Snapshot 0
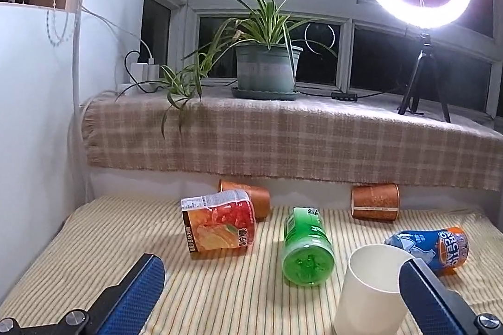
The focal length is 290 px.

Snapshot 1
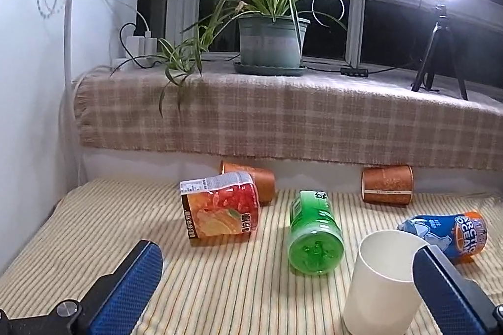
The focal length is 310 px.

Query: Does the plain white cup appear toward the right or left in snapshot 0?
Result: right
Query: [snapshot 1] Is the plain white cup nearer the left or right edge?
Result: right
